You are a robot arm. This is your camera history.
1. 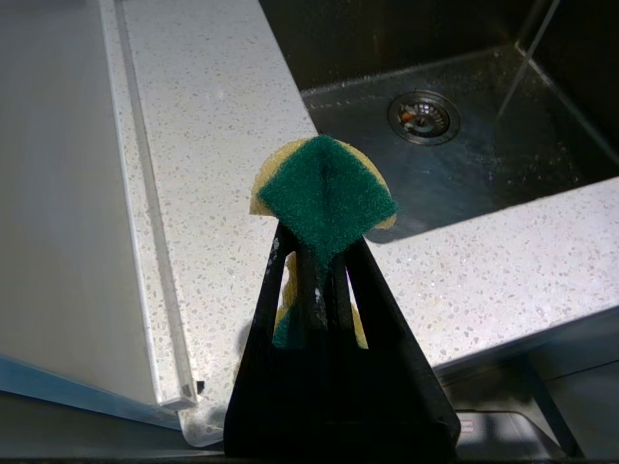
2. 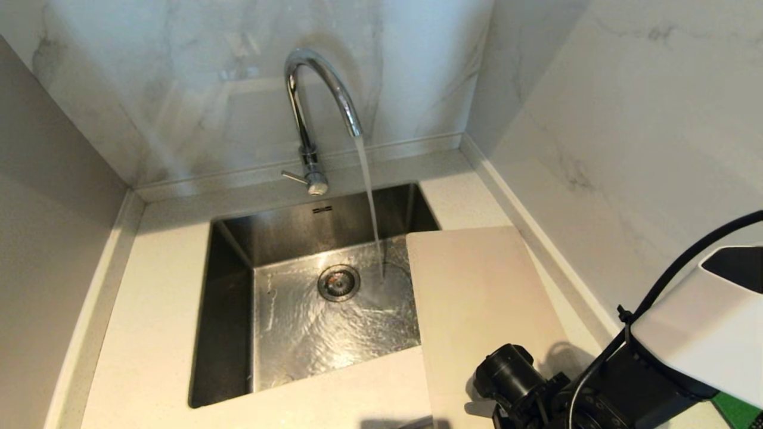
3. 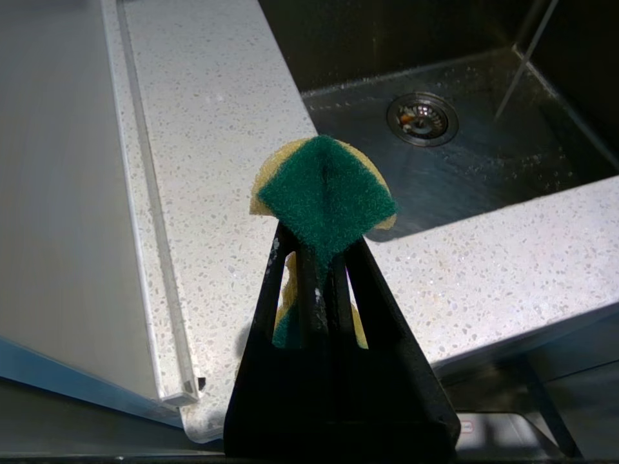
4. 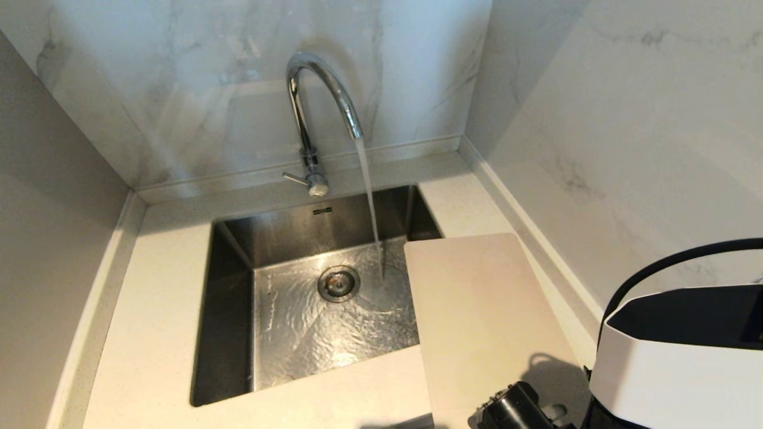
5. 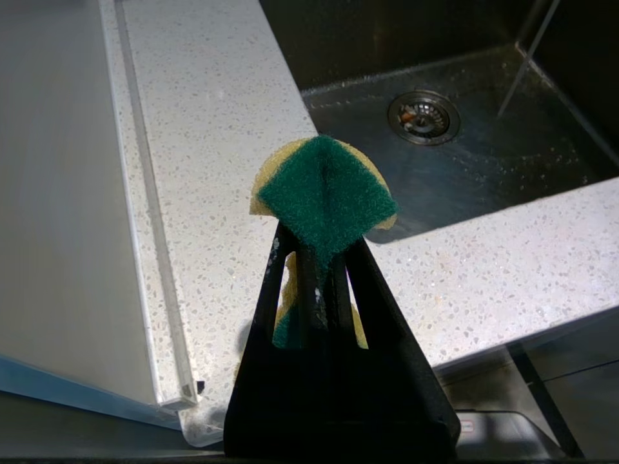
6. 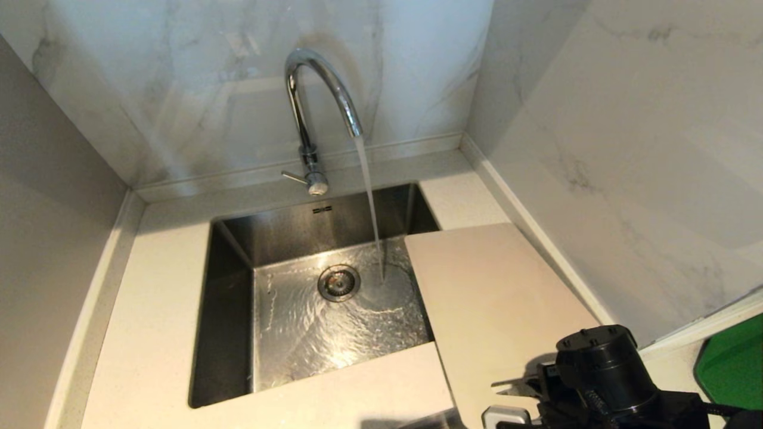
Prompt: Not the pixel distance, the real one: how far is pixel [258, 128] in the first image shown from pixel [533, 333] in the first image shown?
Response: 28.5 cm

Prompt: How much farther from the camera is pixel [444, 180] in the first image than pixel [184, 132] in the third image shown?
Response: 26.2 cm

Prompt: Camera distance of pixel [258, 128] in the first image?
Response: 39.5 cm

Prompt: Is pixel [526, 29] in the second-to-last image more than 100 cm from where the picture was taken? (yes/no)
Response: no

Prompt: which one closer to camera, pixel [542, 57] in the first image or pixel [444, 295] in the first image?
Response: pixel [444, 295] in the first image

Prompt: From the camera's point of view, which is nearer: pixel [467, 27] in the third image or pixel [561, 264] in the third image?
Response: pixel [561, 264] in the third image

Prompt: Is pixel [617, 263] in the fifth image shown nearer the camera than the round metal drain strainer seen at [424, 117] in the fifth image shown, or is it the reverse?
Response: pixel [617, 263] in the fifth image shown

